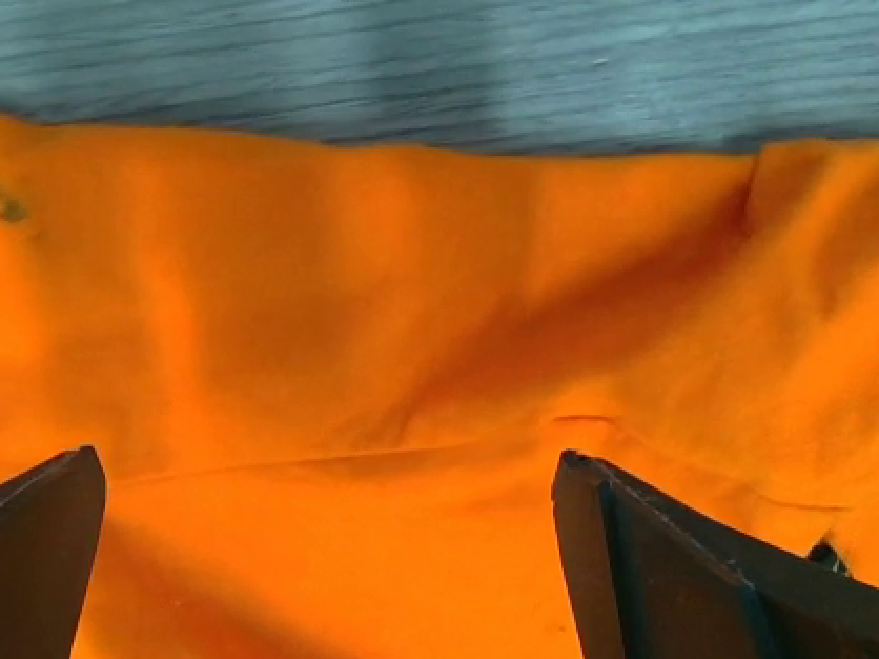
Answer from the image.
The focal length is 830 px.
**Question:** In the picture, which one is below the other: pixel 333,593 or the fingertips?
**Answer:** pixel 333,593

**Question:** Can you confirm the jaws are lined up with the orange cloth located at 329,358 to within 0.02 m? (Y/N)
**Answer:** Y

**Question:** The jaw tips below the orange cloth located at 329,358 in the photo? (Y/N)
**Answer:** Y

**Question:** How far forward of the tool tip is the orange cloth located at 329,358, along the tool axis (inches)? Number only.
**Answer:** 1.5

